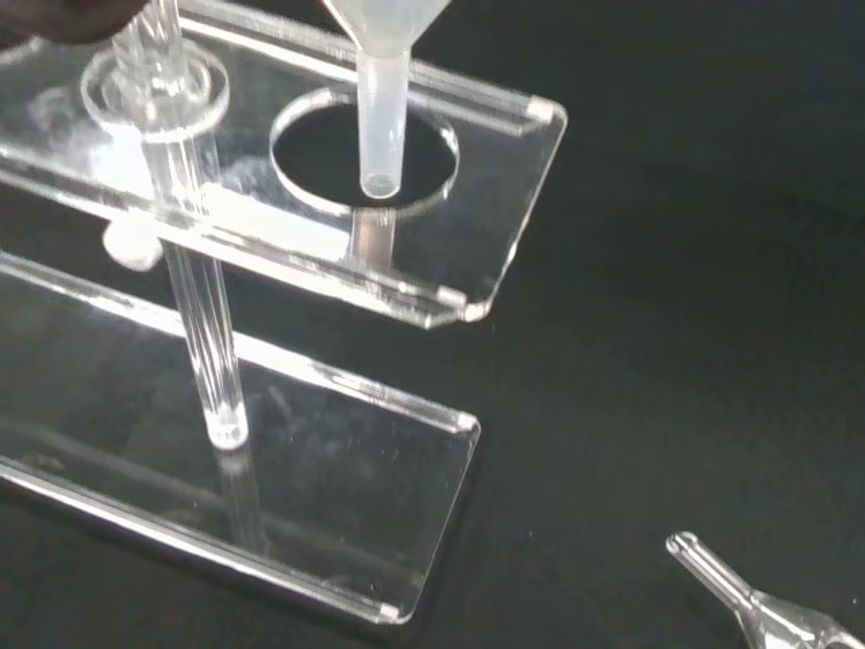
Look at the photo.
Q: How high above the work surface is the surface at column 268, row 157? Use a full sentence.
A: Relative to the work surface, the height of the surface at column 268, row 157 is 183 millimetres.
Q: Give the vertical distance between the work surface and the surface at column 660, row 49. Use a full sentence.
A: Measured up from the work surface, the surface at column 660, row 49 is at 52 millimetres.
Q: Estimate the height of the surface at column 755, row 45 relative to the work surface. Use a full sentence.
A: The surface at column 755, row 45 is 67 millimetres above the work surface.
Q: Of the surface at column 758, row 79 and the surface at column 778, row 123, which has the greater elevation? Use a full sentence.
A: The one that's higher is the surface at column 758, row 79.
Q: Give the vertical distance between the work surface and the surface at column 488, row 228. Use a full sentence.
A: Relative to the work surface, the height of the surface at column 488, row 228 is 185 millimetres.
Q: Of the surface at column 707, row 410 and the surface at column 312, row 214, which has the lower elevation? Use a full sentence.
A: The one that's lower is the surface at column 707, row 410.
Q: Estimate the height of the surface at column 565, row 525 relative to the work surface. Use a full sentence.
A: The surface at column 565, row 525 is 0 millimetres above the work surface.
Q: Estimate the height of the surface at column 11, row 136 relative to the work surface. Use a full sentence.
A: Relative to the work surface, the height of the surface at column 11, row 136 is 185 millimetres.
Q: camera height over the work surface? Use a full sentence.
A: The lens's height over the work surface is 324 millimetres.
